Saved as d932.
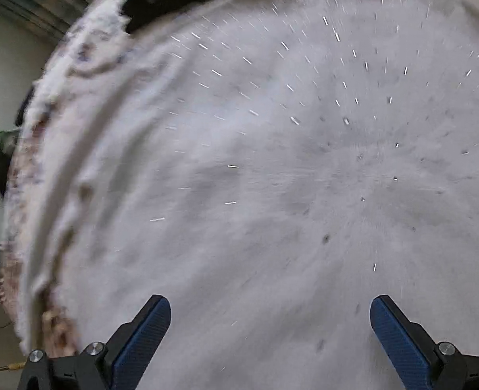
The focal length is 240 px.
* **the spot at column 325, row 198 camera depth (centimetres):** 16
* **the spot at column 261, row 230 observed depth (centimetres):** 17
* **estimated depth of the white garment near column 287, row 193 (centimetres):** 17
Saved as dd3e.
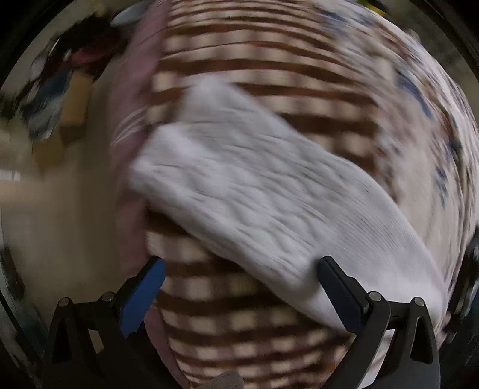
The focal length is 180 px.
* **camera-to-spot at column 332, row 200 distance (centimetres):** 11
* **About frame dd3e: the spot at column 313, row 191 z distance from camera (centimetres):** 11
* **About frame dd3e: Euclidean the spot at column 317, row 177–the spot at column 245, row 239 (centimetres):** 6
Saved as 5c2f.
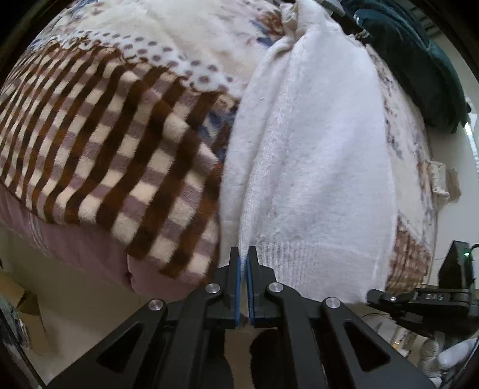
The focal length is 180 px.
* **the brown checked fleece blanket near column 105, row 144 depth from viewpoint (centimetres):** 12
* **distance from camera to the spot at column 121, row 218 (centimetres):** 11
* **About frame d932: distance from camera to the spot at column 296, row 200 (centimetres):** 17
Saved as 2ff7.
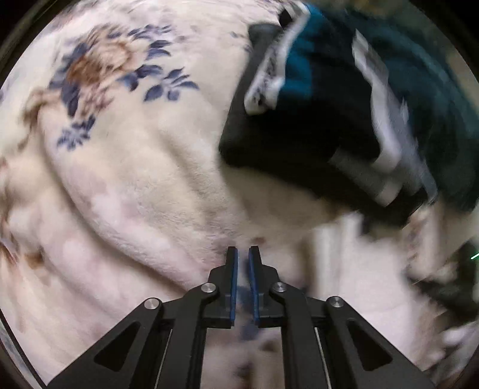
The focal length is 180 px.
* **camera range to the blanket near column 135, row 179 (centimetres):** 12
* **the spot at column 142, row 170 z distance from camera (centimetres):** 12
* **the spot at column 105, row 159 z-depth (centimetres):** 12
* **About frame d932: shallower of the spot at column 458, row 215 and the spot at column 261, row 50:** spot at column 458, row 215
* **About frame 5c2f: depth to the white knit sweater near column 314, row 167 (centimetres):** 17
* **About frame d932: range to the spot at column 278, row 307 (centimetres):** 15
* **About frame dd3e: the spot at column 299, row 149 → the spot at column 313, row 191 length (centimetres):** 3
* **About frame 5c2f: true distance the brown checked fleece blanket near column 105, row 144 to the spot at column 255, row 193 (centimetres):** 13
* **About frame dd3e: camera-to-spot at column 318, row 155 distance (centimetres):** 11
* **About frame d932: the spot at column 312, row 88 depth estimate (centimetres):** 18
